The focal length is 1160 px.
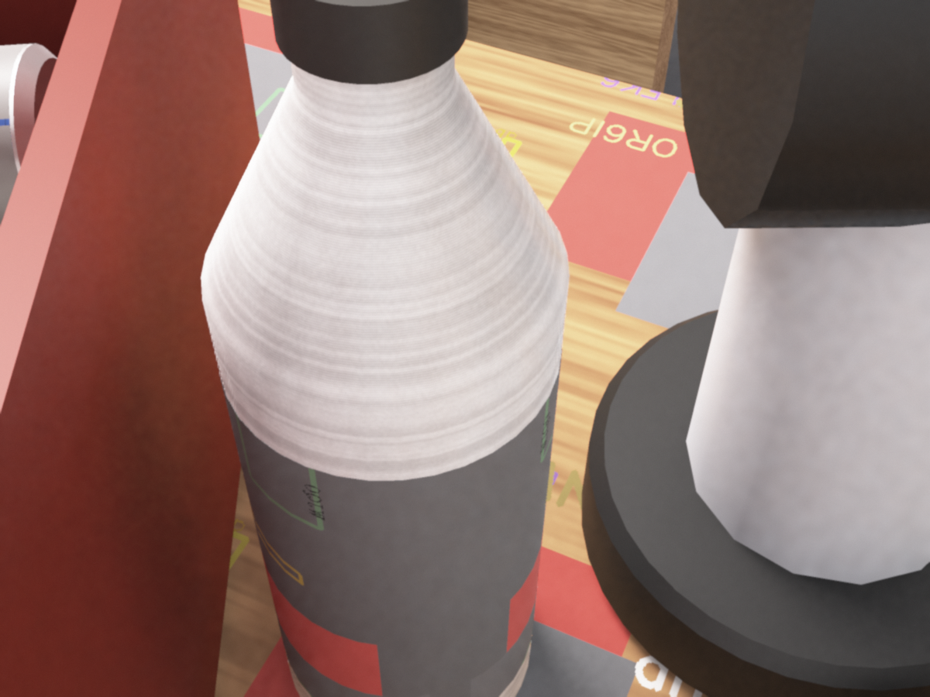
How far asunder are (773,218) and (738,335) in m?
0.072

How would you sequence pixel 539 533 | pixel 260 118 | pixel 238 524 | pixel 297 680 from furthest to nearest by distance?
pixel 260 118 → pixel 238 524 → pixel 297 680 → pixel 539 533

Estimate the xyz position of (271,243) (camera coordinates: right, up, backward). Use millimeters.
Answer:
(-32, 17, -192)

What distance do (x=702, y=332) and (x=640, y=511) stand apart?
71mm

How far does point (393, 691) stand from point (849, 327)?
0.443ft

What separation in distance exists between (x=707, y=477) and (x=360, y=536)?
122 mm

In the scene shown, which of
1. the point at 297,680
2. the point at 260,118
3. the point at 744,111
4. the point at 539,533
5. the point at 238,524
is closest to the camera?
the point at 744,111

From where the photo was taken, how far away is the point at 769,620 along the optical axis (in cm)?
29.6

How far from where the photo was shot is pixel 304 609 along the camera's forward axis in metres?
0.262

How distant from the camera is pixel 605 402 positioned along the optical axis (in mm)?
345

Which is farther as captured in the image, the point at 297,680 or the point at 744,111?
the point at 297,680

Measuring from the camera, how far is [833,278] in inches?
9.25

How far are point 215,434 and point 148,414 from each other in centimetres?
7.7

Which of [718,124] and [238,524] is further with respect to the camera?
[238,524]

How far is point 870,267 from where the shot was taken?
0.747 feet

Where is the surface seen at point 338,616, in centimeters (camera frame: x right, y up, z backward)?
(-2.8, -5.9, -25.4)

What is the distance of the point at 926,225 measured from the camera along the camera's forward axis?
0.214 metres

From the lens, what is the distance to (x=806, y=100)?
172 mm

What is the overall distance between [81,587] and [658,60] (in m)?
1.664

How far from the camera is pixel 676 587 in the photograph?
0.302 m

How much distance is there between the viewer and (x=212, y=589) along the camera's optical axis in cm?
31.6

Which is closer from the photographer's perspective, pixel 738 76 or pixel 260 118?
pixel 738 76

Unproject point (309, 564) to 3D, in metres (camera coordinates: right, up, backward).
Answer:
(-0.033, -0.045, -0.243)
